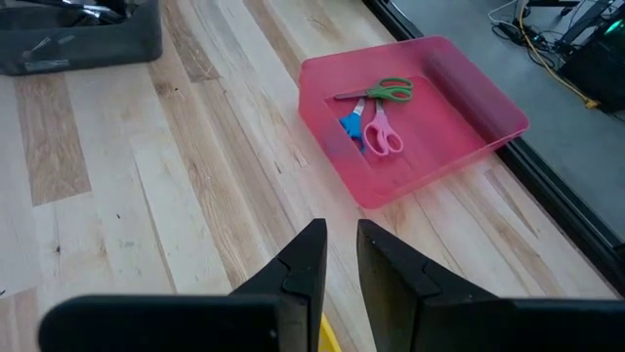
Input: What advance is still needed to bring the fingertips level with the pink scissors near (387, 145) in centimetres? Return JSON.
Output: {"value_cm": 29.7}
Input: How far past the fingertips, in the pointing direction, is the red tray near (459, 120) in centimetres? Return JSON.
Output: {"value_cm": 38.2}
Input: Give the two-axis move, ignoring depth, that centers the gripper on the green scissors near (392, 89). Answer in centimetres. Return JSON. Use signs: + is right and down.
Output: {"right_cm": 10.4, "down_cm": -1.4}
